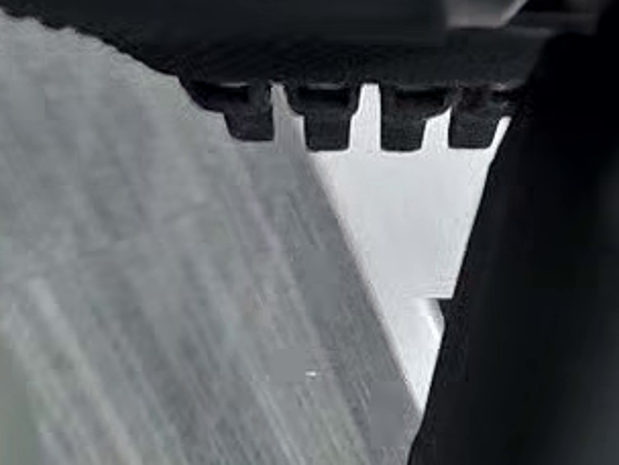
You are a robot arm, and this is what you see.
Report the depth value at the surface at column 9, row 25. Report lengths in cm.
Close to 58.9 centimeters.

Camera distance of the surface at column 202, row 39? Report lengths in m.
Roughly 0.066 meters from the viewpoint.

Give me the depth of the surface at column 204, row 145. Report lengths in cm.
Roughly 67.2 centimeters from the viewpoint.

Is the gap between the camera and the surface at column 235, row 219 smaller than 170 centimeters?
yes

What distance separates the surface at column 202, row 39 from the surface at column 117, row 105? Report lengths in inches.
roughly 23.7 inches

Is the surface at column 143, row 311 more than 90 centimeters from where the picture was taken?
no

